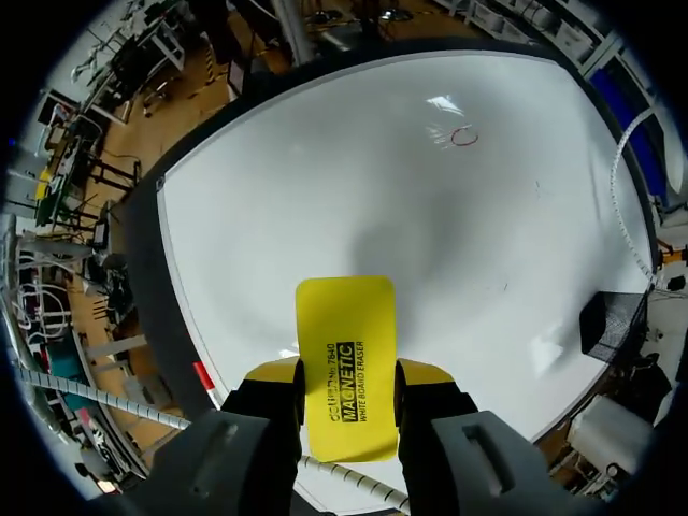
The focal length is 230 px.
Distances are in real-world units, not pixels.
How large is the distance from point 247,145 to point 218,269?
145 mm

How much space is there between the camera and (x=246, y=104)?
229mm

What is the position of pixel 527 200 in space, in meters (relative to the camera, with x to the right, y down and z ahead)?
(0.199, -0.070, 0.189)

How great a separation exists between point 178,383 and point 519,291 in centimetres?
44.4

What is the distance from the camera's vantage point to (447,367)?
0.190 m

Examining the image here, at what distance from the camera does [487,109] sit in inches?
7.75

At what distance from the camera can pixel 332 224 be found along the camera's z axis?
206 mm

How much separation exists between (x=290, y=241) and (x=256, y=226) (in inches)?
1.65

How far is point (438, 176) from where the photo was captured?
0.655ft

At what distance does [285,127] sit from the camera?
0.712 ft

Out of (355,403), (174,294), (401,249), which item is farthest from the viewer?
(174,294)

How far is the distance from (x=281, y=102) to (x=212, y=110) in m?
1.488

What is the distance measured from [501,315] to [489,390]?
8.6 cm

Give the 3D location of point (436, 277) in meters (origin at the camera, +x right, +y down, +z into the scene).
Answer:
(0.079, 0.014, 0.196)

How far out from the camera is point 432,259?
0.197 metres

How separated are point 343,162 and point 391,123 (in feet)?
0.236

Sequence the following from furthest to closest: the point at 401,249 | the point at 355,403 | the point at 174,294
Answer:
the point at 174,294 > the point at 401,249 > the point at 355,403

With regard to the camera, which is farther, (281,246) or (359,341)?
(281,246)

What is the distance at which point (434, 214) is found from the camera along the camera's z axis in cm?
19.8

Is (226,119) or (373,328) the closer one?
(373,328)

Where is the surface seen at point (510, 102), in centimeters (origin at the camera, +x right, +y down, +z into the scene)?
(22.3, -22.2, 19.4)

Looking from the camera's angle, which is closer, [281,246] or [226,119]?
[281,246]

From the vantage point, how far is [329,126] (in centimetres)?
21.2
